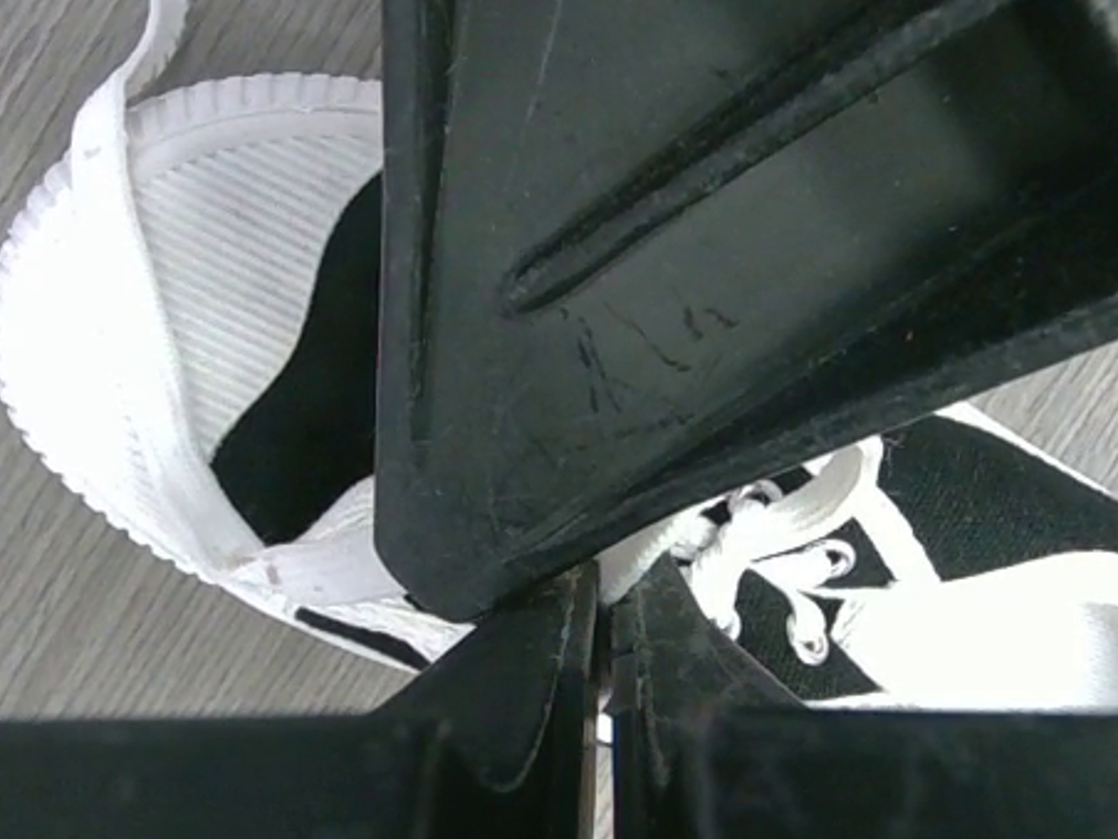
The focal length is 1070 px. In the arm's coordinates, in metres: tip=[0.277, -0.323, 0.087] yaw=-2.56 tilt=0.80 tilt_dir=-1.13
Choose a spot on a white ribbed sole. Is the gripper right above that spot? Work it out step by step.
White ribbed sole: at (251, 147)
Where the gripper would land: (552, 474)
Gap right in the picture ~ -0.050 m
Gap up in the picture ~ 0.058 m
Picture right, in the arm's axes = (cos(yaw), sin(yaw)) = (cos(-2.56), sin(-2.56)) = (-0.836, -0.549)
Picture up, in the arm's axes = (-sin(yaw), cos(yaw)) = (0.549, -0.836)
Move = gap right * picture right + gap up * picture up = -0.050 * (-0.836, -0.549) + 0.058 * (0.549, -0.836) = (0.074, -0.021) m
New position = tip + move = (0.277, -0.323) + (0.074, -0.021) = (0.351, -0.344) m
Distance to move = sqrt(0.074**2 + (-0.021)**2) = 0.077 m
Lined up (within 0.02 m)? 0.077 >= 0.02, so no
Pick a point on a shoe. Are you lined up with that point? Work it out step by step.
Shoe: at (928, 575)
Where the gripper would land: (552, 474)
Gap right in the picture ~ 0.051 m
Gap up in the picture ~ -0.007 m
Picture right, in the arm's axes = (cos(yaw), sin(yaw)) = (cos(-2.56), sin(-2.56)) = (-0.836, -0.549)
Picture up, in the arm's axes = (-sin(yaw), cos(yaw)) = (0.549, -0.836)
Move = gap right * picture right + gap up * picture up = 0.051 * (-0.836, -0.549) + (-0.007) * (0.549, -0.836) = (-0.046, -0.022) m
New position = tip + move = (0.277, -0.323) + (-0.046, -0.022) = (0.231, -0.345) m
Distance to move = sqrt((-0.046)**2 + (-0.022)**2) = 0.051 m
Lined up (within 0.02 m)? 0.051 >= 0.02, so no
